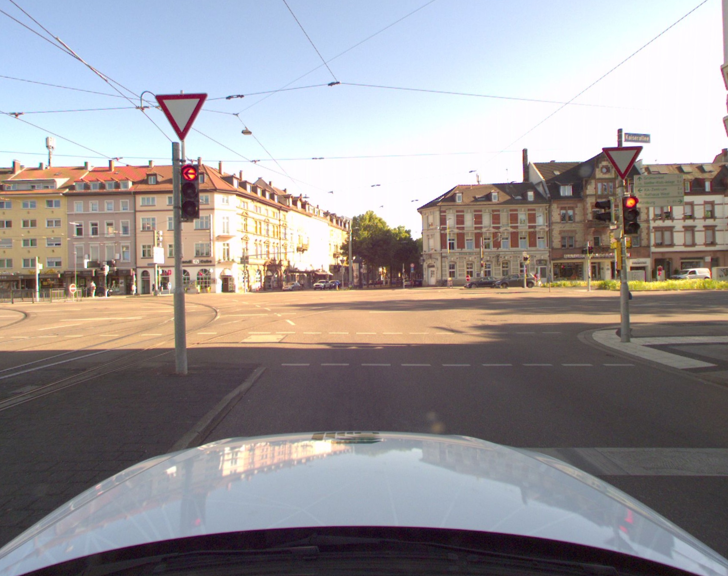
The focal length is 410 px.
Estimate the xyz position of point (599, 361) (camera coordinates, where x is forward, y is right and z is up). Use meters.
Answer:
(7.48, 4.06, -1.25)

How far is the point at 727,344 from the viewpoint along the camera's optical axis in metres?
8.35

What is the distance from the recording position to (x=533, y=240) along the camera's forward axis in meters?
58.7

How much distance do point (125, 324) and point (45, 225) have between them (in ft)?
188

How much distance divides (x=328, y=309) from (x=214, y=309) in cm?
597

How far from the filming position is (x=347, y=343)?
9121 mm

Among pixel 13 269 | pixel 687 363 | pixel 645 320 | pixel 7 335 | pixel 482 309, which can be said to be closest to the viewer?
pixel 687 363

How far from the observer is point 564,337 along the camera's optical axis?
1014 centimetres

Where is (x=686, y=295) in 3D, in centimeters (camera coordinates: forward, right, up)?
(2445, 1807, -35)

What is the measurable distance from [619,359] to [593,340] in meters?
2.30

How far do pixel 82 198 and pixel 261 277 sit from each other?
2766cm

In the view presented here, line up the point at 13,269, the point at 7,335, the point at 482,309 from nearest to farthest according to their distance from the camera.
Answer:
the point at 7,335, the point at 482,309, the point at 13,269

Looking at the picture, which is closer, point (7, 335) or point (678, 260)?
point (7, 335)

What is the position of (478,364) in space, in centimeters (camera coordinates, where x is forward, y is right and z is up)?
(720, 192, -127)

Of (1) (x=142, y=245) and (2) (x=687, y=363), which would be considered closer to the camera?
(2) (x=687, y=363)

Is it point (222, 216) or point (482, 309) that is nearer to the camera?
point (482, 309)

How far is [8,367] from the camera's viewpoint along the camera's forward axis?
673cm

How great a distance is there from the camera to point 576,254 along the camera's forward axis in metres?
56.8

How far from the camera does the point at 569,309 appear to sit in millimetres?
17190

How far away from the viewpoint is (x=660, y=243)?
5978cm

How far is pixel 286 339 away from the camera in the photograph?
30.7ft

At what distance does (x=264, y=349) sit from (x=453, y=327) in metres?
5.84

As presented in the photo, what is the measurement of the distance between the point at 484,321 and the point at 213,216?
168 ft
